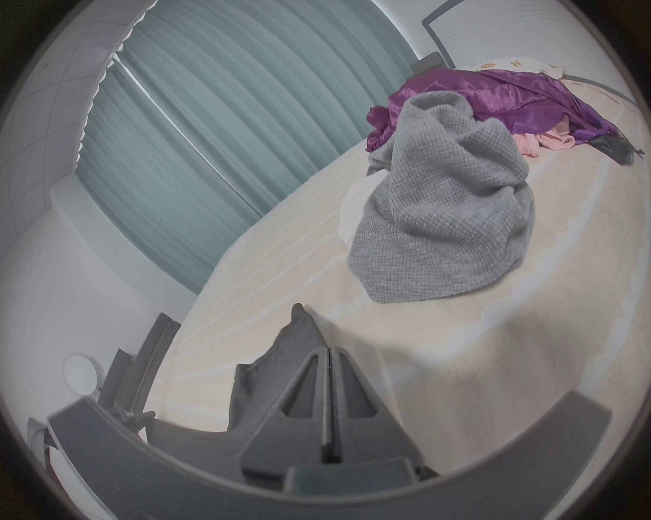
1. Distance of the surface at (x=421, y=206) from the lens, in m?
0.11 metres.
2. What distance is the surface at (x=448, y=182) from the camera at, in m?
0.10 metres.
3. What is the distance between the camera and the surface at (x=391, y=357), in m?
0.11 metres.
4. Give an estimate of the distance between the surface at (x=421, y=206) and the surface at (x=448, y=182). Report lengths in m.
0.03 metres.
